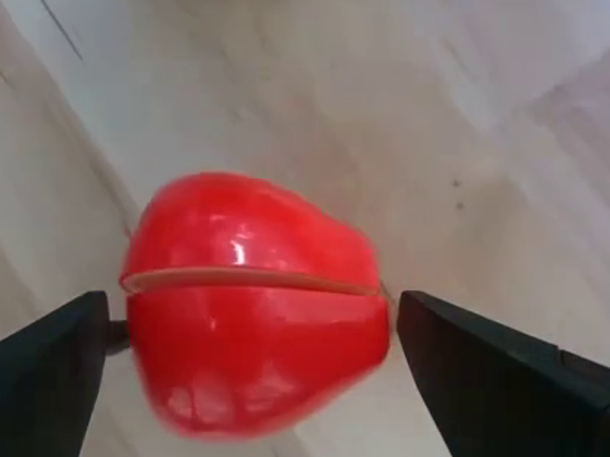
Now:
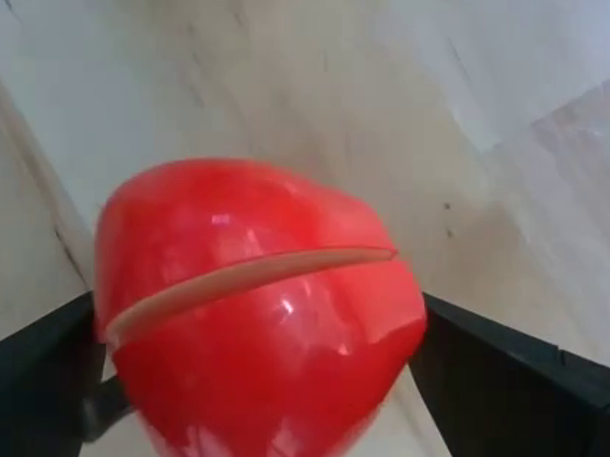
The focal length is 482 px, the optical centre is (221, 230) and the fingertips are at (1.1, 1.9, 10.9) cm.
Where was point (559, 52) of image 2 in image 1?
[548, 37]
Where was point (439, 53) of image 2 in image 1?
[439, 49]
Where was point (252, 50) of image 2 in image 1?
[275, 63]
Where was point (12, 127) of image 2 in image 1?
[82, 143]
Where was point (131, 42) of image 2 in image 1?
[174, 67]
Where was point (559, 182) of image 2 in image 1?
[557, 153]
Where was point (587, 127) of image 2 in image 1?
[579, 102]
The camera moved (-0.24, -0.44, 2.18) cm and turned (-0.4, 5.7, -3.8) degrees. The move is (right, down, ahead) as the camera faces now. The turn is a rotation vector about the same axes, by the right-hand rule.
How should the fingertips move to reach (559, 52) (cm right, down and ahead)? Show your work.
Match in image 1: (548, 37)
Lens distortion: small
Without the rotation = (548, 37) rotated by (0.4, -5.7, 3.8) degrees = (494, 64)
Disparity in x = 494 - 559 = -65 px
Pixels from centre = 494 - 221 = 273 px
Depth = (focal length * move right - pixels from centre * move ahead) / disparity = (482 * (-0.24) - 273 * 2.18) / (-65) = (-115.68 - 595.14) / (-65) = -710.82 / (-65) = 10.9 cm
Right of the camera: about 7.8 cm
Down from the camera: about -4.1 cm
From the fingertips = (right, down, depth) - fingertips = (7.8, -4.1, 10.9) - (1.1, 1.9, 10.9) = (6.7, -6.0, 0.0) cm
Between the fingers? no
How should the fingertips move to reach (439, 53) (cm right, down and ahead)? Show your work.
Match in image 1: (439, 49)
Lens distortion: small
Without the rotation = (439, 49) rotated by (0.4, -5.7, 3.8) degrees = (395, 65)
Disparity in x = 395 - 439 = -44 px
Pixels from centre = 395 - 221 = 174 px
Depth = (focal length * move right - pixels from centre * move ahead) / disparity = (482 * (-0.24) - 174 * 2.18) / (-44) = (-115.68 - 379.32) / (-44) = -495 / (-44) = 11.2 cm
Right of the camera = (x - centre x) * depth / focal length = (439 - 221) * 11.2 / 482 = 5.1 cm
Down from the camera = (y - centre y) * depth / focal length = (53 - 230) * 11.2 / 482 = -4.1 cm
From the fingertips = (right, down, depth) - fingertips = (5.1, -4.1, 11.2) - (1.1, 1.9, 10.9) = (4.0, -6.0, 0.3) cm
Between the fingers? no
